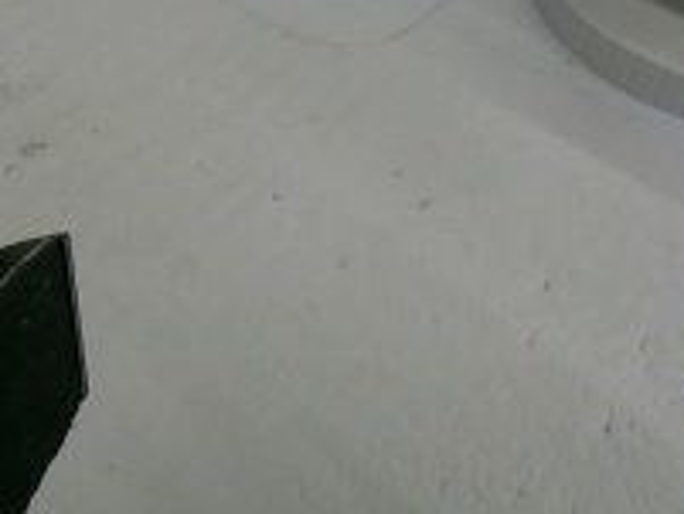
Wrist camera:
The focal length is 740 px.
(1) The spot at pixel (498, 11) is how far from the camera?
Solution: Close to 27.7 centimeters.
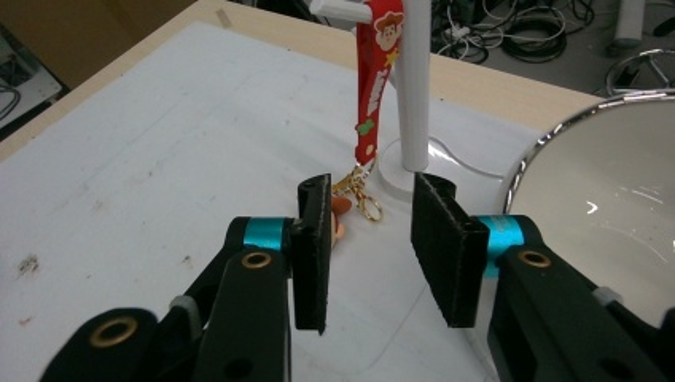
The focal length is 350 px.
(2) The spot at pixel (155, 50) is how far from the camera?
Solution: Close to 49.7 centimeters.
